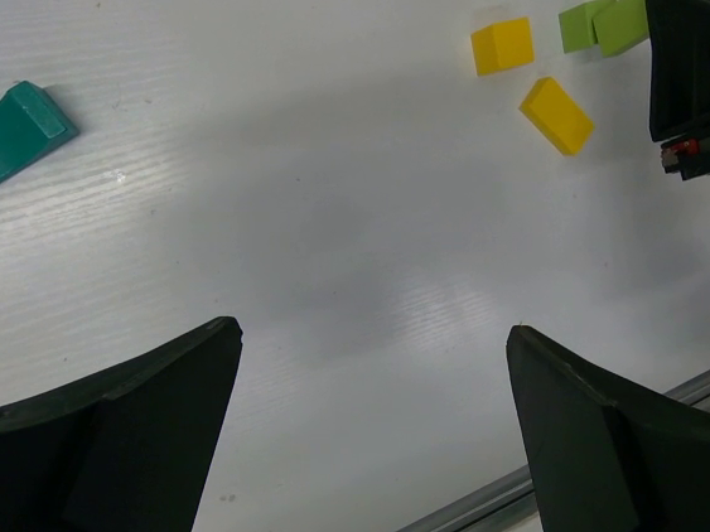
To bring the yellow cube at (549, 107) and the gripper together by moving only the yellow cube at (549, 107), which way should it go in the camera view: left or right?
(A) left
(B) right
(A)
If the gripper must move toward the light green block at (580, 38), should it shift right or left in this view?
(A) right
(B) left
(A)
